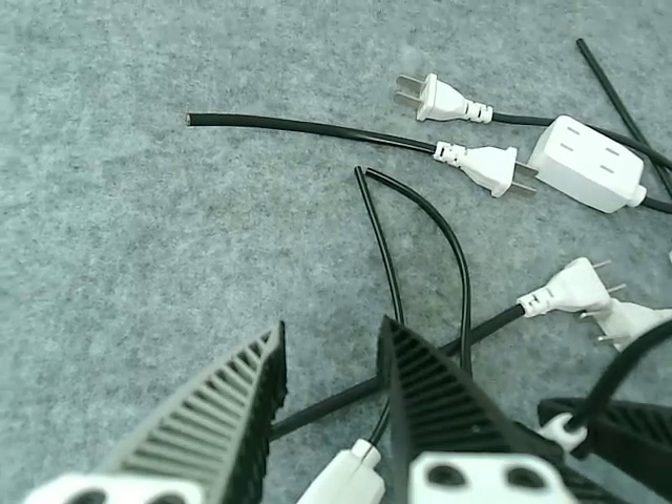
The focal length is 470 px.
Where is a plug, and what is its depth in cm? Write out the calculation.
Position in the image: (435, 99)
Endpoints: (443, 120), (444, 83)
Span in pixels = √((444 − 443)² + (120 − 83)²) = 37 px
True span ≈ 1.9 cm
Distance from the camera = focal length × true span / span in pixels = 470 × 1.9 / 37 = 24.1 cm
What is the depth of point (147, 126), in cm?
22.6
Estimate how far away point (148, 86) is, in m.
0.235
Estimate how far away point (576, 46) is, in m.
0.291
